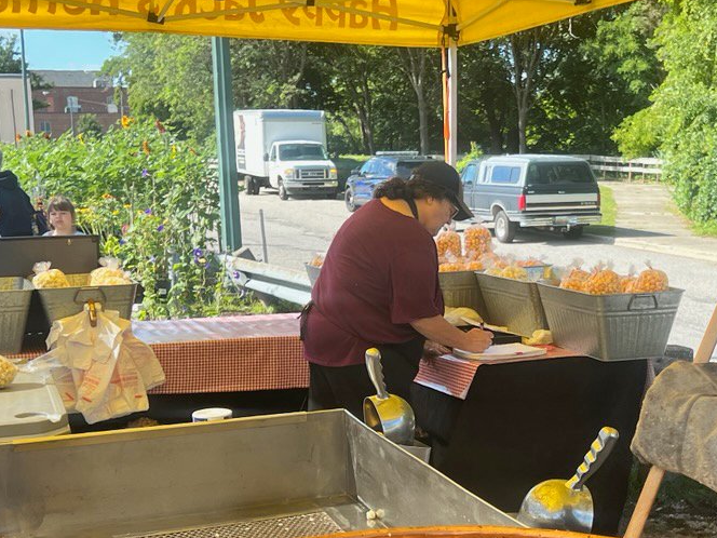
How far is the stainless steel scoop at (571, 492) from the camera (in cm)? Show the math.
Opposite edges: (605, 426), (574, 531)
Real span ~ 19.5 cm
Span in pixels = sqrt((605 - 574)**2 + (531 - 426)**2) = 109 px
Focal length ~ 1180 px
Depth = focal length * real span / span in pixels = 1180 * 19.5 / 109 = 211.1 cm
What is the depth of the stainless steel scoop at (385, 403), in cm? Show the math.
Opposite edges: (365, 353), (415, 439)
Real span ~ 25.2 cm
Span in pixels = sqrt((415 - 365)**2 + (439 - 353)**2) = 99 px
Depth = focal length * real span / span in pixels = 1180 * 25.2 / 99 = 300.4 cm
